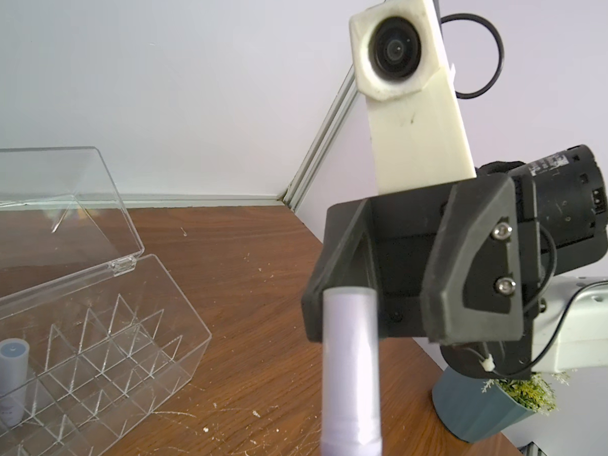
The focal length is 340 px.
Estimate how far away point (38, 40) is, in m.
0.35
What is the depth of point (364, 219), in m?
0.15
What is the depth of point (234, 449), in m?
0.34
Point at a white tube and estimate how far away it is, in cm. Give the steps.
Location: (351, 446)
Edges: (321, 420), (380, 420)
Apparent size = 380 - 321 = 59 px
Real size ≈ 1.5 cm
Distance = focal length · real size / apparent size = 340 · 1.5 / 59 = 8.6 cm
